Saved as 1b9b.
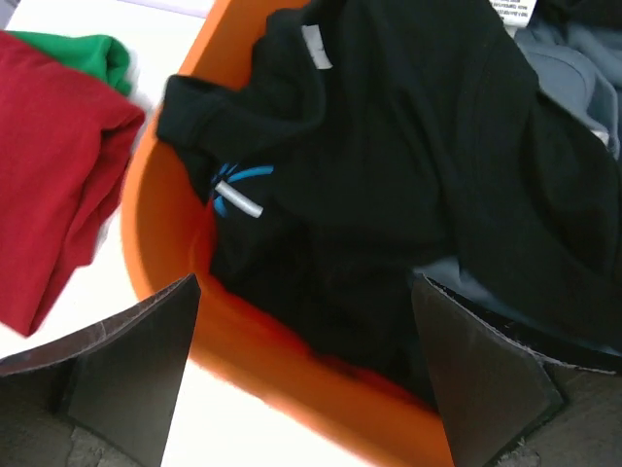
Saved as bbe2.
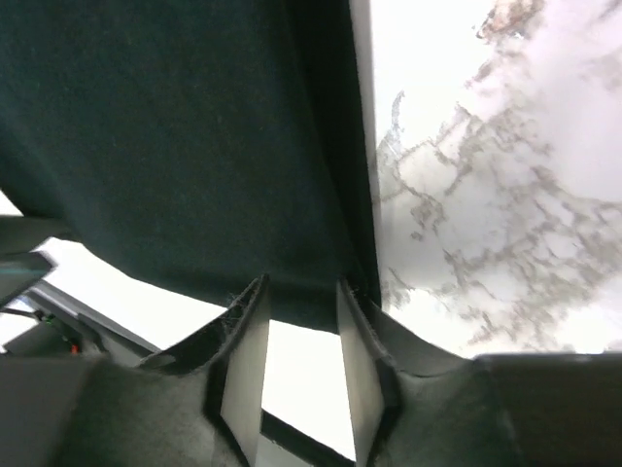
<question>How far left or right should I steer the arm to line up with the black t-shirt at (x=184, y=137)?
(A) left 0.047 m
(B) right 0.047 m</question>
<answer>A</answer>
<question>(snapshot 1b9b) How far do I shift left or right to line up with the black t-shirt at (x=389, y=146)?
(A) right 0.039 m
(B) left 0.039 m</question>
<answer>A</answer>
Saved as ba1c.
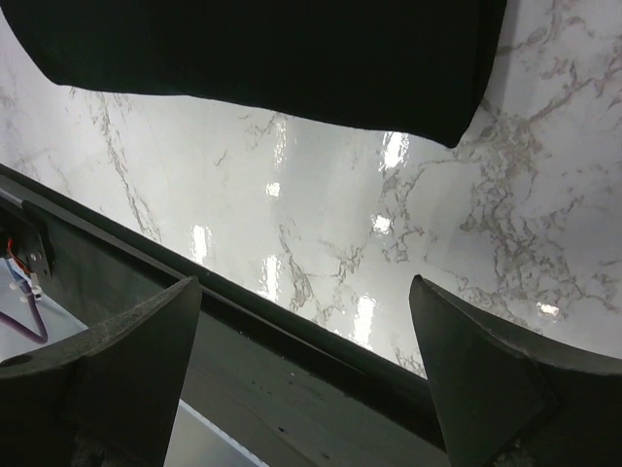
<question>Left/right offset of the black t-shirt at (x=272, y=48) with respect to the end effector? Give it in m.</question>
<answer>left 0.013 m</answer>
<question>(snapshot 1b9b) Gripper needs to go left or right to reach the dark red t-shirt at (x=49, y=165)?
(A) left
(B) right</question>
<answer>A</answer>
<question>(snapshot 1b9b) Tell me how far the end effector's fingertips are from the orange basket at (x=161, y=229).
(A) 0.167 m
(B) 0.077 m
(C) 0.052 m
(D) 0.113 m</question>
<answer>B</answer>
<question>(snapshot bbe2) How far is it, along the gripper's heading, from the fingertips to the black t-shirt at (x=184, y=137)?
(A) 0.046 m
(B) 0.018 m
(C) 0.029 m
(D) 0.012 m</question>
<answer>A</answer>
